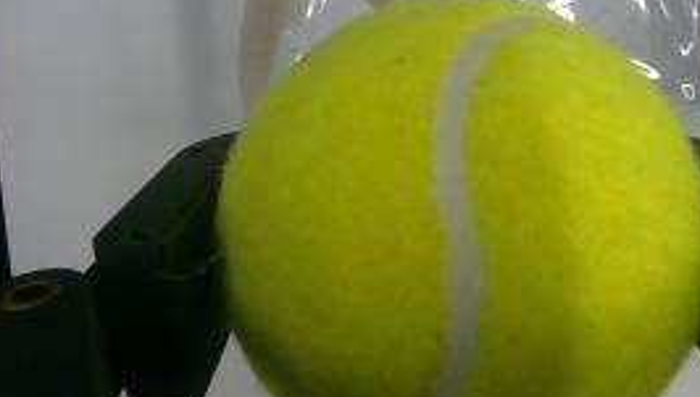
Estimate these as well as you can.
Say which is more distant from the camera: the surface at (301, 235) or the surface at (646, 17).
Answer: the surface at (646, 17)
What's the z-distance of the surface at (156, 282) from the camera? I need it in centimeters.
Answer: about 7.4 cm
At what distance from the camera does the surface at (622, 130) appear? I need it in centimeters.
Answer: about 6.7 cm
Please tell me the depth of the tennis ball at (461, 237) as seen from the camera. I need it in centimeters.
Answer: about 6.1 cm
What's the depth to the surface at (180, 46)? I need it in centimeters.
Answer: about 31.6 cm
